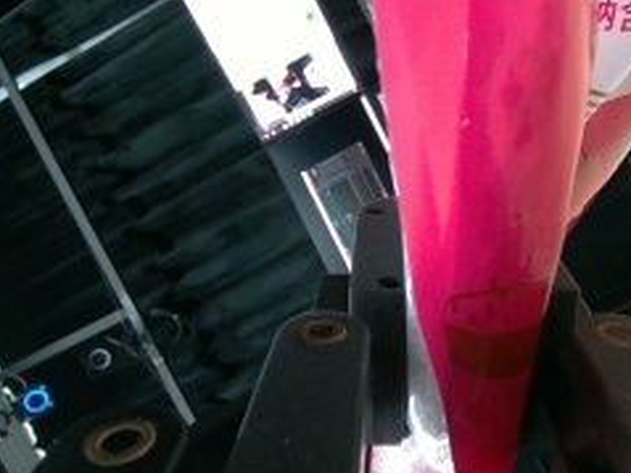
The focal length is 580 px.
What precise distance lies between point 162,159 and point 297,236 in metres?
1.010

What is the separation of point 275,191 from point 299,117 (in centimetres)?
49.8

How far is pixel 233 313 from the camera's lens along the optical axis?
382.6 cm

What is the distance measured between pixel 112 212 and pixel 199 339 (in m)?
1.005

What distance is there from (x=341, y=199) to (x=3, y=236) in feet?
7.446

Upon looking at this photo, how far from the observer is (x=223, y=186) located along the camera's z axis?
3.815 meters

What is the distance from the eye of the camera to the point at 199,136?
384.3 centimetres

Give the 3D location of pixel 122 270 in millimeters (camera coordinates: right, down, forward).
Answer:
(-1234, 227, 3958)

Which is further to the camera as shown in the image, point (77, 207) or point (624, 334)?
point (77, 207)

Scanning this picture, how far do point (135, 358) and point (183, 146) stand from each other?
139.1cm

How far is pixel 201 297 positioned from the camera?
3868mm

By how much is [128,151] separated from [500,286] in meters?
4.076

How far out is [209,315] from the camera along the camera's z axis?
3.858 meters

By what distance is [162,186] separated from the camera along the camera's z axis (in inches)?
153.32

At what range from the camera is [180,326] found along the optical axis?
3870mm

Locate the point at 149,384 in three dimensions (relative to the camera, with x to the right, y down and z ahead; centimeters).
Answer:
(-104.2, 94.7, 383.0)

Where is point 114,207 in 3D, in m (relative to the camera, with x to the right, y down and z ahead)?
(-1.283, -0.187, 3.967)

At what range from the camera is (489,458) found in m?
0.078

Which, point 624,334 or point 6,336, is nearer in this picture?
point 624,334

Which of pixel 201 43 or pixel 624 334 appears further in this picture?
pixel 201 43

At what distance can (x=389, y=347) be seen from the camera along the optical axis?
3.30 inches
